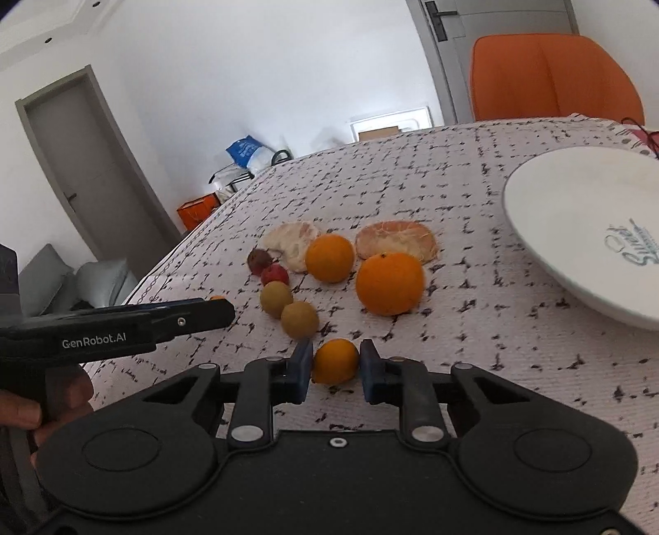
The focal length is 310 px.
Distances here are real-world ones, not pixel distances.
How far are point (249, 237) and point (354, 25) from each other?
1566 millimetres

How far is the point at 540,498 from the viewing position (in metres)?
0.03

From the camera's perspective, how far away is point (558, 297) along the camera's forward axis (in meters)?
0.15

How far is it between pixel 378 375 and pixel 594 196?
23.6 cm

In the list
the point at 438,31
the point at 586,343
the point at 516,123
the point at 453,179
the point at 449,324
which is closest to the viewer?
the point at 586,343

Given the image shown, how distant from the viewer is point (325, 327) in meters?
0.20

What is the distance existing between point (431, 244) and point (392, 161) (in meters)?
0.21

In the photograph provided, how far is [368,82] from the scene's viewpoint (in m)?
1.46

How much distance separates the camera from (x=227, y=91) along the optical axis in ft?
5.63

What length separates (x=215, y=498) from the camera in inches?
1.47

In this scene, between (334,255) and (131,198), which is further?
(131,198)

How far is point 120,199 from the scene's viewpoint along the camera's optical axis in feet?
6.84

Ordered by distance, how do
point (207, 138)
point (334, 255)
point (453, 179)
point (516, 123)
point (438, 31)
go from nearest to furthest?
point (334, 255) < point (453, 179) < point (516, 123) < point (438, 31) < point (207, 138)

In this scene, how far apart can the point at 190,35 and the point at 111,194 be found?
1432 millimetres

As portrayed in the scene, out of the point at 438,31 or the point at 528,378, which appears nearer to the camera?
the point at 528,378

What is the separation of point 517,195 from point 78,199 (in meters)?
2.73

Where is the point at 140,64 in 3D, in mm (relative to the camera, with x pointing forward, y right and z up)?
(1638, -1574, 1649)

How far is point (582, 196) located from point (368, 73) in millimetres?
1603

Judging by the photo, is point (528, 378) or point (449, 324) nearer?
point (528, 378)

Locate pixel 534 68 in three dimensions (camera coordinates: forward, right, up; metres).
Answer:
(0.494, 0.463, 0.480)

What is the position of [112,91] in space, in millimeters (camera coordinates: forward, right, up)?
(1810, -2005, 1603)

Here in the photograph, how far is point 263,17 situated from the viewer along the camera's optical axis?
1309 millimetres

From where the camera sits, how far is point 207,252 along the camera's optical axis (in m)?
0.36
